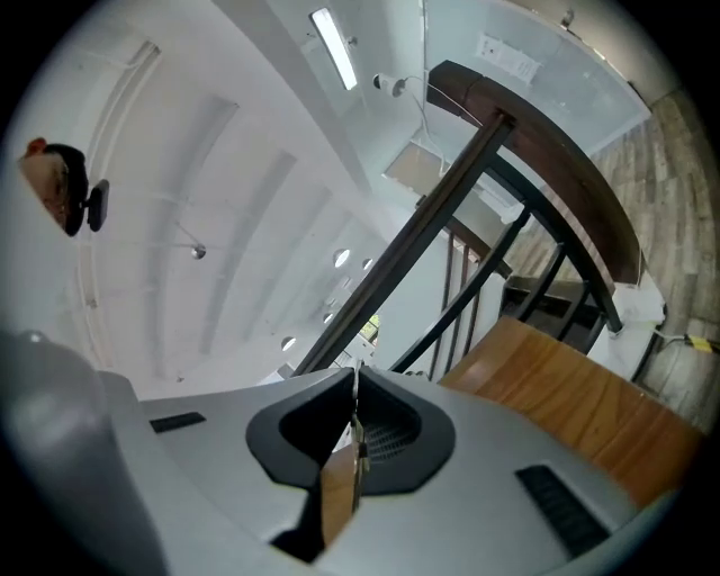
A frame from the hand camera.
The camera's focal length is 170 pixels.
pixel (302, 208) distance to camera: 3.83 metres
pixel (215, 317) ↔ pixel (239, 291) distance: 0.95 metres
depth order pixel (239, 291) vs pixel (437, 288) - farther: Pixel (239, 291)
